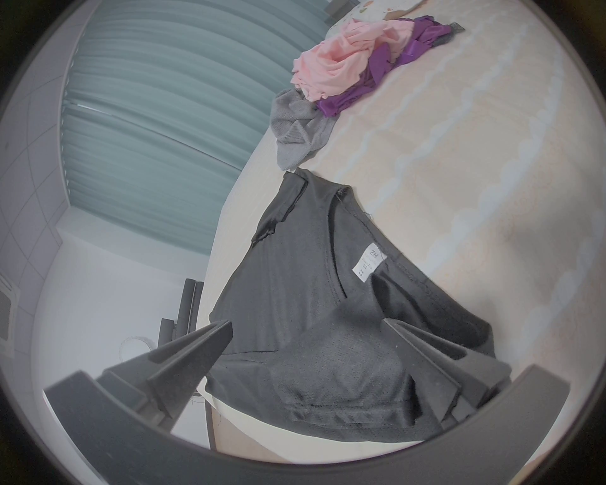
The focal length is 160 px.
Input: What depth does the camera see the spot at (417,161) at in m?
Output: approximately 0.12 m
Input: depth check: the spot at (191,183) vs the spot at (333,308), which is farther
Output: the spot at (191,183)
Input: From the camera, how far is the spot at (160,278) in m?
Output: approximately 1.80 m
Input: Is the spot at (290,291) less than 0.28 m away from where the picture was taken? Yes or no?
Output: yes
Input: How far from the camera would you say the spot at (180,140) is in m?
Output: approximately 1.15 m
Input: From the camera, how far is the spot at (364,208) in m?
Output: approximately 0.16 m
